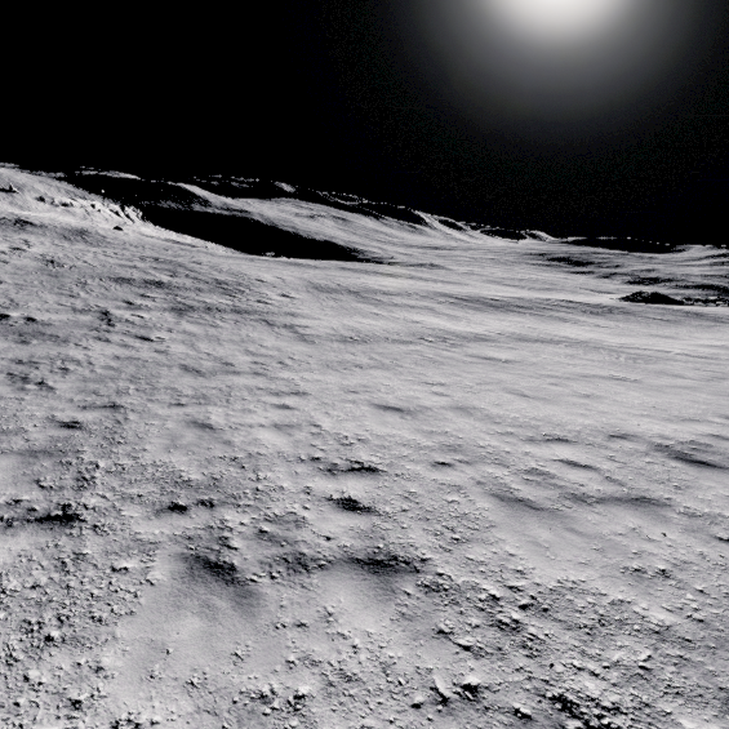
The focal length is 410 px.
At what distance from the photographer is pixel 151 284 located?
24.7 metres

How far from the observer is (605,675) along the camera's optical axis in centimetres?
346

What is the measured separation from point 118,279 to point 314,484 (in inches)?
962

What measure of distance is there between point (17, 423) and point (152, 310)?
12.4 metres

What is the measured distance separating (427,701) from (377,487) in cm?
309

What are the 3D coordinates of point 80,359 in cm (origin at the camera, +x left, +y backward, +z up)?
(835, -1184, 16)

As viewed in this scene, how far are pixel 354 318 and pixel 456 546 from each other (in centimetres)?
1871

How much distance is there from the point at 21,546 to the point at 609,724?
19.2 ft

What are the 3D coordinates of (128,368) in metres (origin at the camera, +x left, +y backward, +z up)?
(6.69, -11.46, -0.10)

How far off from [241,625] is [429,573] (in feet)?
6.39

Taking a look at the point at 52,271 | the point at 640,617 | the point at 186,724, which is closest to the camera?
the point at 186,724

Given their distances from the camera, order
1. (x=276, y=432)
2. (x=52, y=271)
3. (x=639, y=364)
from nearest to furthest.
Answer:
(x=276, y=432) → (x=639, y=364) → (x=52, y=271)

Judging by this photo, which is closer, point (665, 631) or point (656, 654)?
point (656, 654)

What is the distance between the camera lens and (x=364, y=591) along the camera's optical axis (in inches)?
164

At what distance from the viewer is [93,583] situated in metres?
4.07

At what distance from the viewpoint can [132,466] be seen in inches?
251

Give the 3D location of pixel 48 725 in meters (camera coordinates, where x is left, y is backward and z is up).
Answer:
(2.20, -2.83, -2.51)

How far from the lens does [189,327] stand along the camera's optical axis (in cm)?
1681

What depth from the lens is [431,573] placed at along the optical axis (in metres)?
4.47

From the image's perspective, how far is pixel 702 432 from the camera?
909 cm

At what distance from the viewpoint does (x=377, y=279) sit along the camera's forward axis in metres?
64.5

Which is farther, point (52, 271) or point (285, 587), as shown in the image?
point (52, 271)

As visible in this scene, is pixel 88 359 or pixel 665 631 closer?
pixel 665 631
